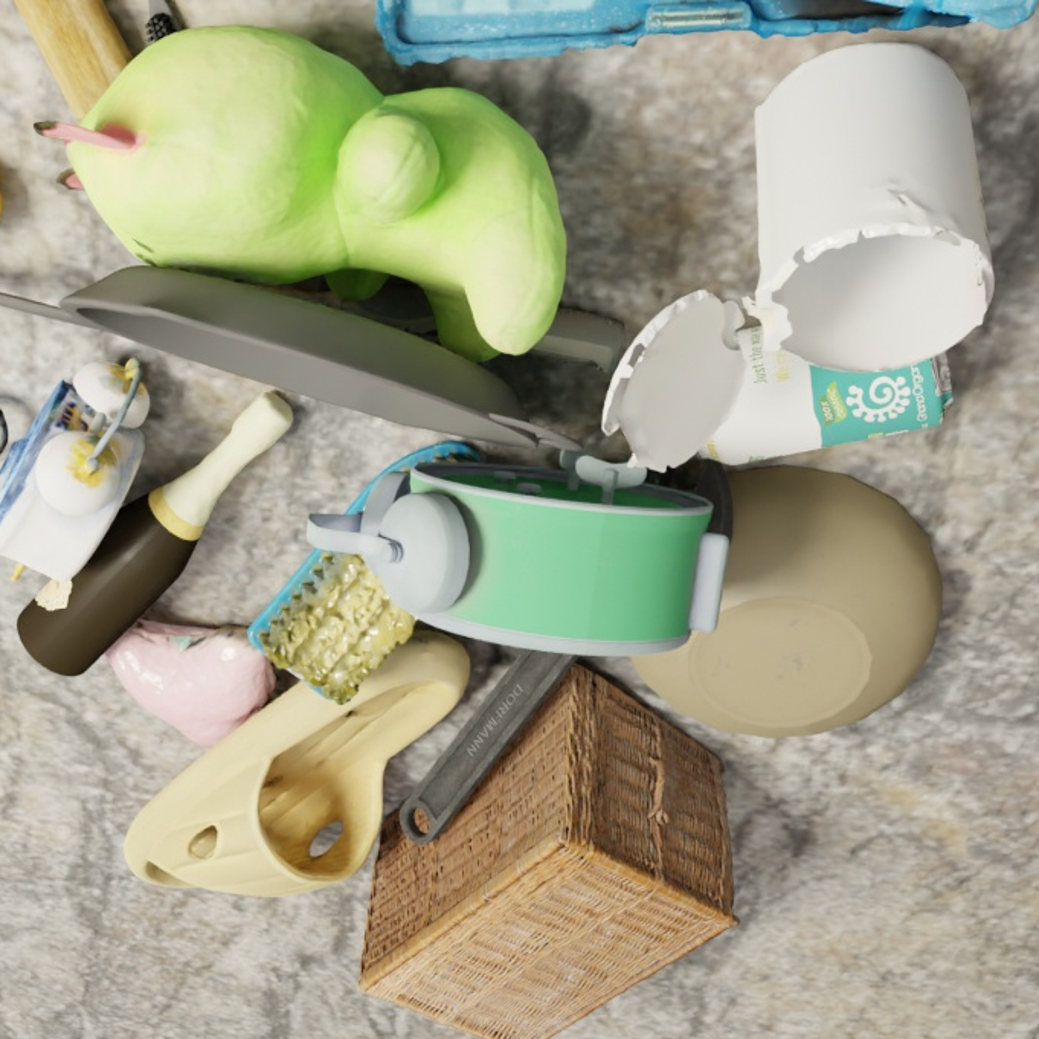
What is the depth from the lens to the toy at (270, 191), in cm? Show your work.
Edge pixels: (38, 128), (565, 285)
True size across the line of sight ≈ 20.8 cm
Apparent size = √((565 - 38)² + (285 - 128)²) = 550 px
Focal length ≈ 1400 px
Depth = focal length · true size / apparent size = 1400 · 20.8 / 550 = 52.9 cm
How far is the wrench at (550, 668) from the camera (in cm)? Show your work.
Edge pixels: (723, 469), (400, 809)
True size across the line of sight ≈ 22.7 cm
Apparent size = √((723 - 400)² + (809 - 469)²) = 469 px
Depth = focal length · true size / apparent size = 1400 · 22.7 / 469 = 67.8 cm
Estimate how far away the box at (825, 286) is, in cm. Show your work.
Edge pixels: (892, 43), (657, 470)
True size across the line of sight ≈ 17.3 cm
Apparent size = √((892 - 657)² + (470 - 43)²) = 487 px
Depth = focal length · true size / apparent size = 1400 · 17.3 / 487 = 49.7 cm
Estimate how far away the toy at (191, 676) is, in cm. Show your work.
Edge pixels: (138, 621), (231, 732)
True size across the line of sight ≈ 7.7 cm
Apparent size = √((231 - 138)² + (732 - 621)²) = 145 px
Depth = focal length · true size / apparent size = 1400 · 7.7 / 145 = 74.3 cm
